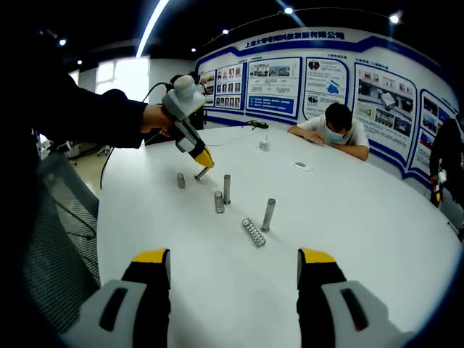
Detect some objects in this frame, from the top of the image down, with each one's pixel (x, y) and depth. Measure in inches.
- small white bottle: [264, 146], 22.9 in
- metal pin: [227, 177], 10.4 in
- metal pin: [181, 183], 13.0 in
- metal pin: [271, 202], 8.1 in
- metal spring: [220, 208], 10.6 in
- metal spring: [258, 238], 8.0 in

